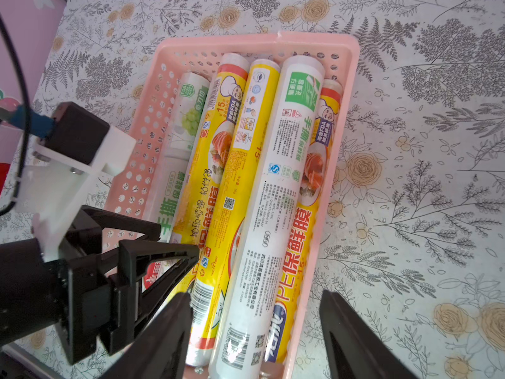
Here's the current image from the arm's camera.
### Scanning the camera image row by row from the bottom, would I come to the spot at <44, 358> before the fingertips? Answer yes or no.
Yes

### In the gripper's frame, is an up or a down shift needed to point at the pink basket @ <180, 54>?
Up

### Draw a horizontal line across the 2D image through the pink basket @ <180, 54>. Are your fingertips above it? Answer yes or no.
No

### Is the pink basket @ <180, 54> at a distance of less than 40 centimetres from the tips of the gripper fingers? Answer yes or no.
Yes

